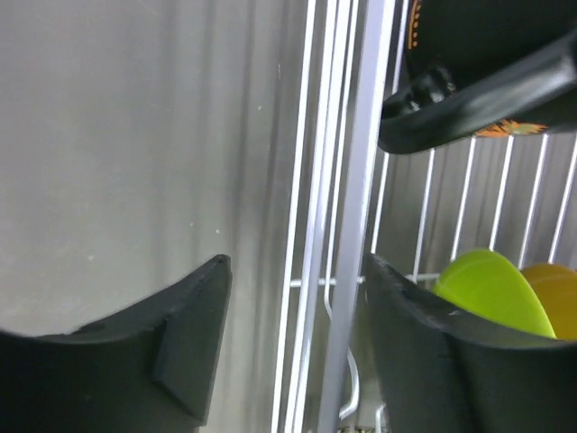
Sideways distance, fingertips to the mug @ x=491, y=63? (in centimetres) Just the number. Count right as positive.
=> 8.3
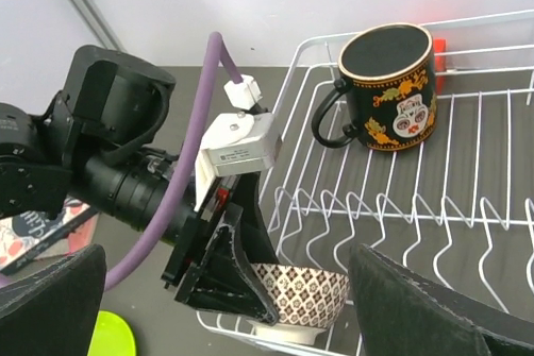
Sideways distance, fingertips to the mug @ x=387, y=64? (in centimetres) Just the number. Positive means right.
=> 16.6
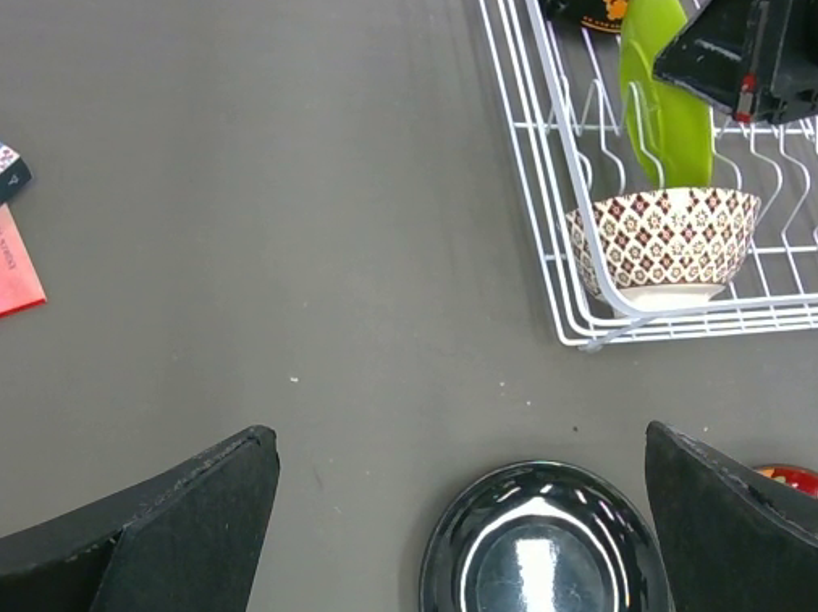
Sideways distance, fingertips to the lime green plate @ x=674, y=115? (in centimetres) Just the number. Count right as positive.
=> 12.7
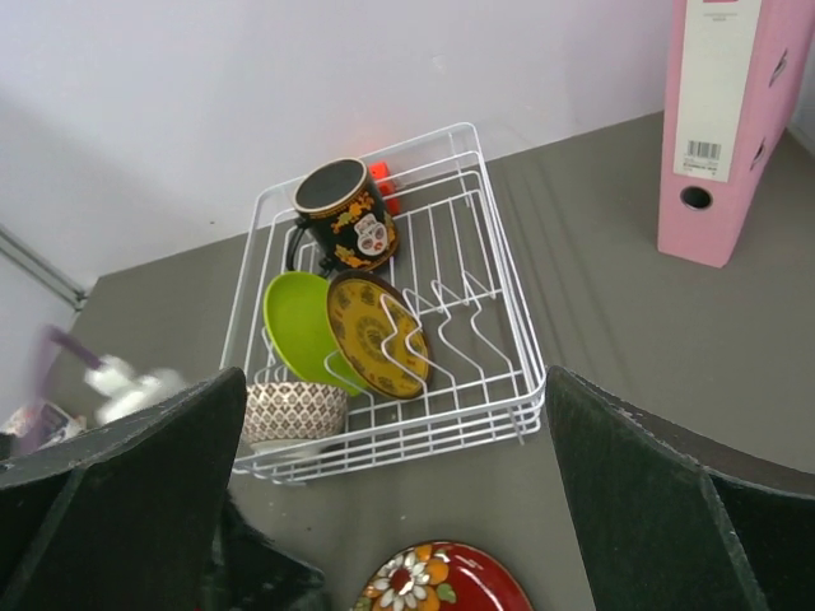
Sideways distance, fingertips to the lime green plate @ x=296, y=317? (in centimetres) Just the number. Positive means right.
=> -10.9
